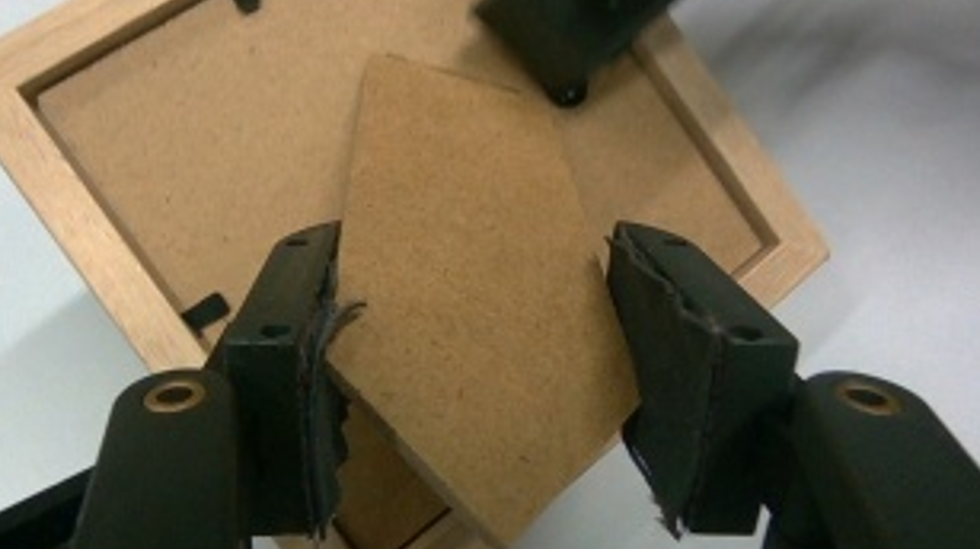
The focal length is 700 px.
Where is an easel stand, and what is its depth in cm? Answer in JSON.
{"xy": [474, 308], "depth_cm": 8.9}
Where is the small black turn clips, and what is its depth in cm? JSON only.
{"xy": [205, 308], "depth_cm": 10.6}
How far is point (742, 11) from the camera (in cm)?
22.0
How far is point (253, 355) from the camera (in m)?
0.069
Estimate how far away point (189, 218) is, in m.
0.108
